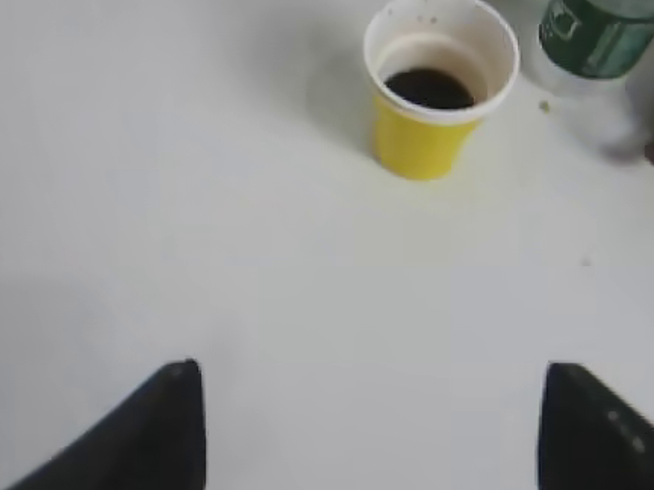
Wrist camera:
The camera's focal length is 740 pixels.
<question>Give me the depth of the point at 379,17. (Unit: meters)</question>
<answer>Approx. 0.336 meters.</answer>
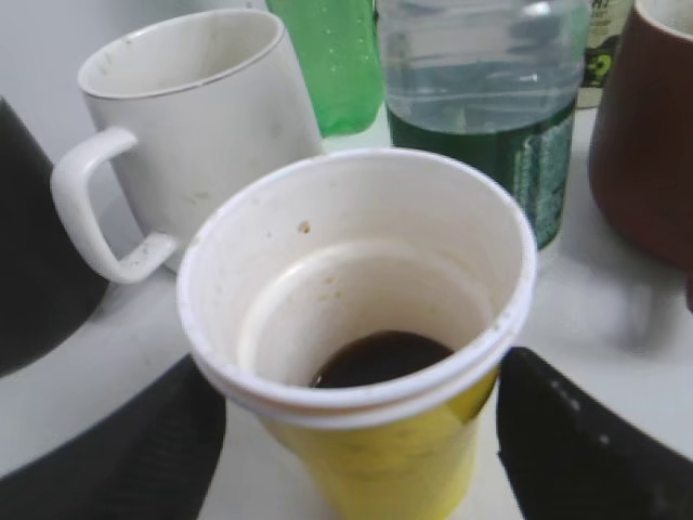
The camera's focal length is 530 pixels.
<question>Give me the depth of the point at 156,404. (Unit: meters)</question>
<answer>Approx. 0.086 meters.</answer>
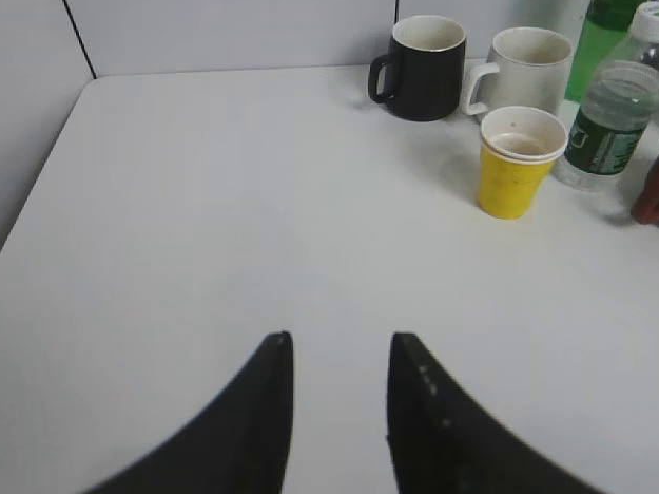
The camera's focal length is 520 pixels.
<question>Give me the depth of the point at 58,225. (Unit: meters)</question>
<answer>Approx. 0.494 meters.</answer>
